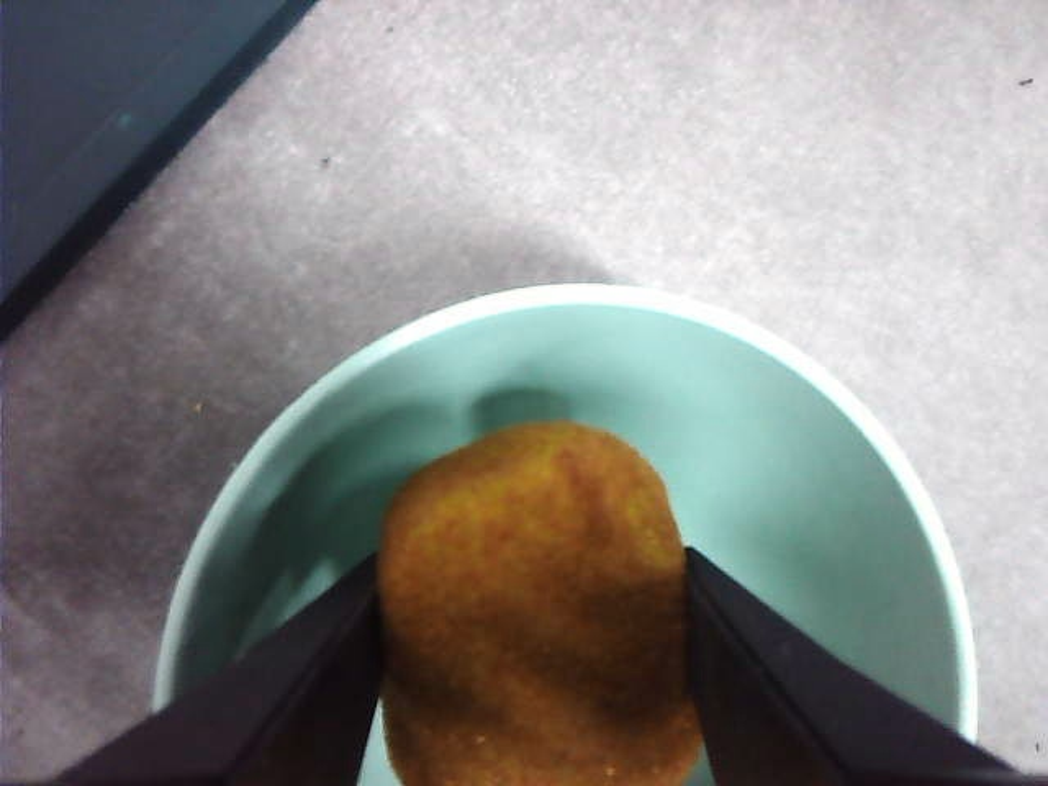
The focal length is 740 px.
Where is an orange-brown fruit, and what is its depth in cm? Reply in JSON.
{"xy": [533, 552], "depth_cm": 10.4}
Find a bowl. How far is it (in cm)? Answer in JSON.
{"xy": [791, 487], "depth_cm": 13.8}
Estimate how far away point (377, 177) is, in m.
0.17
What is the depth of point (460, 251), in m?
0.17
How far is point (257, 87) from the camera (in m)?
0.17
